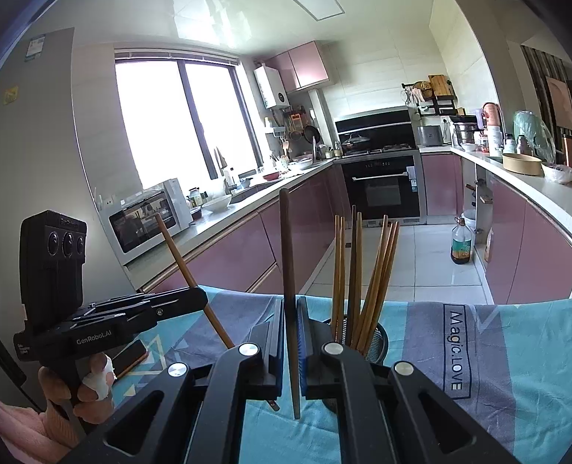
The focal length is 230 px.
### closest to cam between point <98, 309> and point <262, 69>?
Point <98, 309>.

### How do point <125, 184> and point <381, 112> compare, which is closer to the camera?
Point <125, 184>.

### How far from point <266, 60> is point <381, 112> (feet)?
Approximately 4.9 feet.

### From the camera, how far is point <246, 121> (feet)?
Approximately 7.3 feet.

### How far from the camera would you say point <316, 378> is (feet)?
Approximately 0.2 feet.

